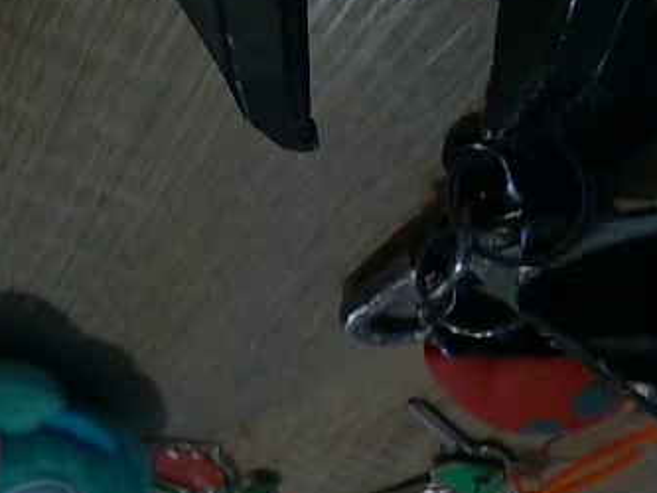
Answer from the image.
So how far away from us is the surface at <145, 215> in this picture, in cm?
16.4 centimeters or so.

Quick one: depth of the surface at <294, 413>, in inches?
It's roughly 8.6 inches from the lens.

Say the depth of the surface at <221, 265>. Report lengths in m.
Its depth is about 0.174 meters.

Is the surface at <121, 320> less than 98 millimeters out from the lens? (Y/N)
N

